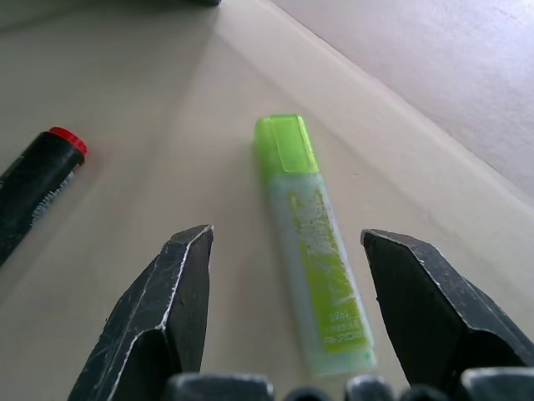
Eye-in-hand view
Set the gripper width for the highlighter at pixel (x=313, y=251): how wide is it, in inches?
Approximately 0.9 inches.
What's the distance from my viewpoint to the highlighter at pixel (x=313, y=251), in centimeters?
Somewhere near 12.3 centimeters.
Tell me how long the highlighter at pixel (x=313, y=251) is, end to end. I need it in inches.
That's around 4.1 inches.
